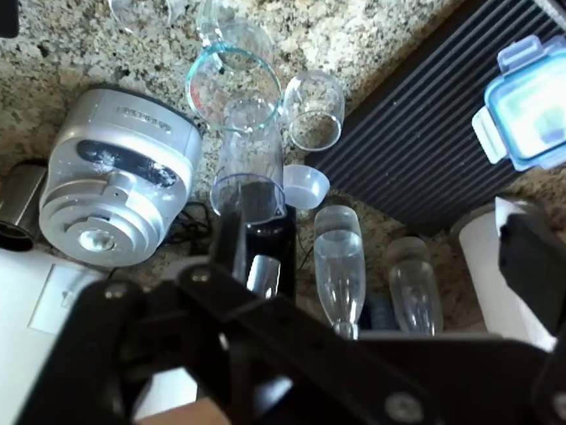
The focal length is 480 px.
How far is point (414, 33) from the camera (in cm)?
65.4
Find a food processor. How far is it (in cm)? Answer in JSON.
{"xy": [121, 178], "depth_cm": 65.8}
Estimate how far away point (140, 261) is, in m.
0.76
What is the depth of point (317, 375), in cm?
7.7
